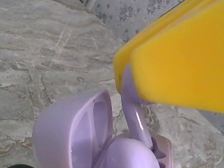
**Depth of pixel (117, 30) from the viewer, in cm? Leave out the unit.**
82.4

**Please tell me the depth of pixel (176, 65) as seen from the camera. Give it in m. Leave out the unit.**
0.076

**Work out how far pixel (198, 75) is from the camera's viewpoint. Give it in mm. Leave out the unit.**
74

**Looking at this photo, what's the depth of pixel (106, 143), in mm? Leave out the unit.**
89

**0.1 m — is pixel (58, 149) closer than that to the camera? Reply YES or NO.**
YES

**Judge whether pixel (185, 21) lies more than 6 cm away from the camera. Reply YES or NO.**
YES

